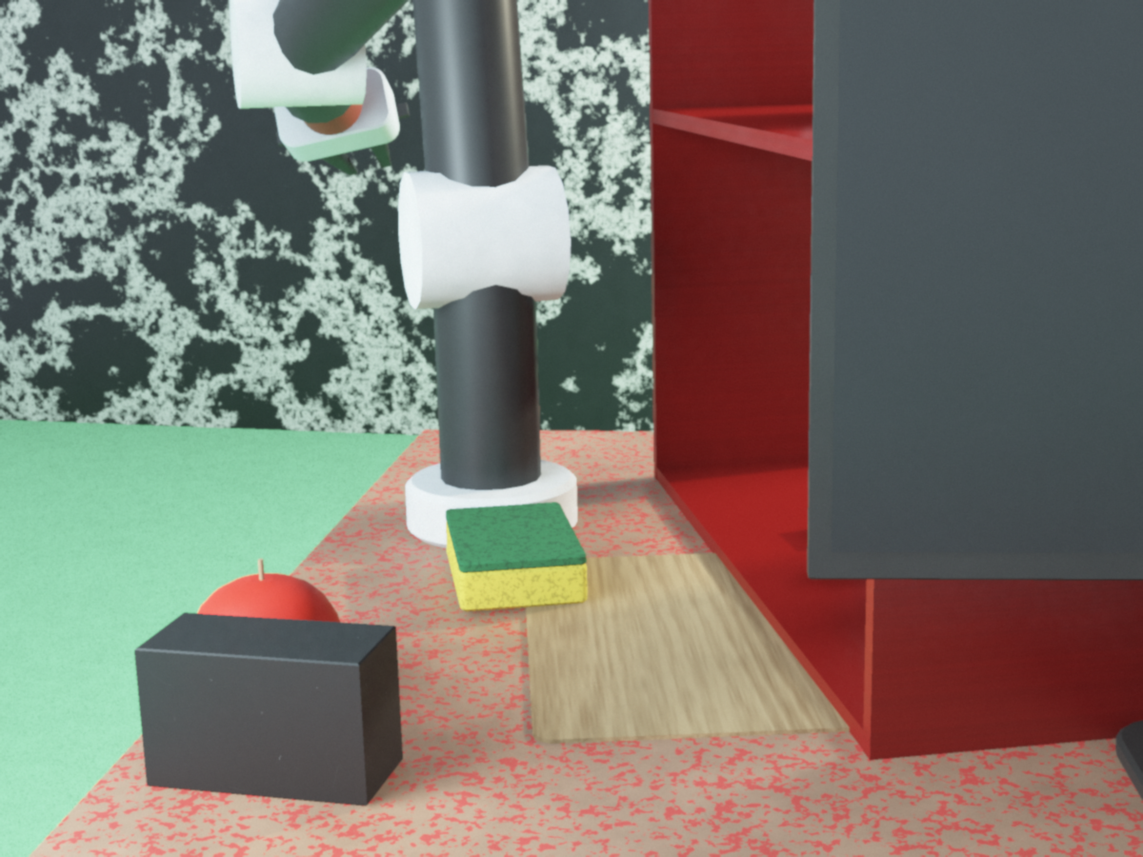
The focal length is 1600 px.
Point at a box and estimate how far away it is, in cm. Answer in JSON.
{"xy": [270, 707], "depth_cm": 69.3}
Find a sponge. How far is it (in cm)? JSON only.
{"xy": [514, 556], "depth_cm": 92.4}
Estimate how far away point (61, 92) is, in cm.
430.9
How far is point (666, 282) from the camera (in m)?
1.161
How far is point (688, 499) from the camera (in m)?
1.108
